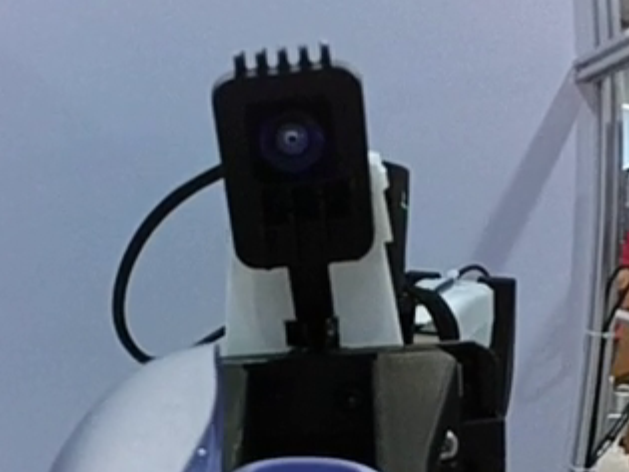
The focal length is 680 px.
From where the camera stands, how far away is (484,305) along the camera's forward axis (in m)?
0.497

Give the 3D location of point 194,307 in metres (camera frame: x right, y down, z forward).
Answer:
(-0.146, 0.086, 0.817)

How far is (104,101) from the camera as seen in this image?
80.5 cm

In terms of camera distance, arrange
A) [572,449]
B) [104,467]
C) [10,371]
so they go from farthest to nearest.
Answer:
[572,449]
[10,371]
[104,467]

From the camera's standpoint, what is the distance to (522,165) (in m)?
0.842

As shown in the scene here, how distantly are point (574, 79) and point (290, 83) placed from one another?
0.796m

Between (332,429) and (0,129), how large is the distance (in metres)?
0.769

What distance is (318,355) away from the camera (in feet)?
0.546

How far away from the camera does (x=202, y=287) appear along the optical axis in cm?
81.7

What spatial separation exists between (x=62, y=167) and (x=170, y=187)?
139 mm

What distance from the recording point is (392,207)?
254 mm

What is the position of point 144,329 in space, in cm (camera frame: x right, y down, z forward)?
(-20.9, 11.3, 81.4)

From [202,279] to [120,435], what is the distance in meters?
0.758

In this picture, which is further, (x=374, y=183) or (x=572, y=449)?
(x=572, y=449)

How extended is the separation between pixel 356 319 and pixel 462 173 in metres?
0.686

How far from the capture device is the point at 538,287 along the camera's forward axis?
0.844m

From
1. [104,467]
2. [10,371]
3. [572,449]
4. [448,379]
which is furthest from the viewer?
[572,449]

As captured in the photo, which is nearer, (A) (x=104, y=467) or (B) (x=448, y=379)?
(A) (x=104, y=467)

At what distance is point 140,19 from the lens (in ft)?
2.652

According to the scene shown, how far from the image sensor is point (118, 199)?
2.645 ft

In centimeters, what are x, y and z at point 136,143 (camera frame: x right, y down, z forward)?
(-21.5, -11.6, 80.8)

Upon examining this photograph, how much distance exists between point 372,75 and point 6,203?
0.483 metres

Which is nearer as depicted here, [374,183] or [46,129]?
[374,183]
